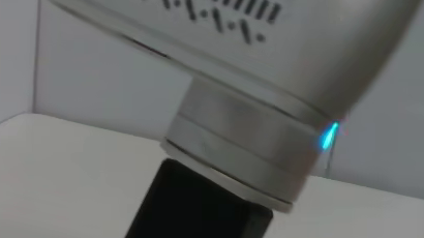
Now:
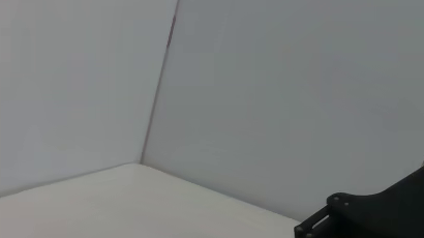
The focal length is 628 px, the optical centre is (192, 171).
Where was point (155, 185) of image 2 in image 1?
[54, 138]
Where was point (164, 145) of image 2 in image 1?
[57, 88]
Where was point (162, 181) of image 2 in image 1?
[61, 131]
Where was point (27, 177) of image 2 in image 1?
out of view
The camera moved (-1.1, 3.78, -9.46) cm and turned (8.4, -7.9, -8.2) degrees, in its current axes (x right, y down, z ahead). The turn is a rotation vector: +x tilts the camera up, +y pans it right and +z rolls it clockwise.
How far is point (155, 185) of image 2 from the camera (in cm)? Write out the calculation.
In image 1: (54, 138)
Lens distortion: small
With the camera's turn undone = (54, 138) rotated by (-8.4, 7.9, 8.2) degrees = (142, 217)
Parallax in y = 217 - 185 = 32 px
Pixels from centre = 217 - 171 = 46 px
Depth = (focal length · move down - pixels from centre · move ahead) / parallax = (628 · 3.78 - 46 · (-9.46)) / 32 = (2373.84 - (-435.16)) / 32 = 2809 / 32 = 87.8 cm
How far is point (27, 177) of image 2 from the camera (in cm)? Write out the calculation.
In image 1: out of view, so can't triangulate
Depth ≈ 71.2 cm
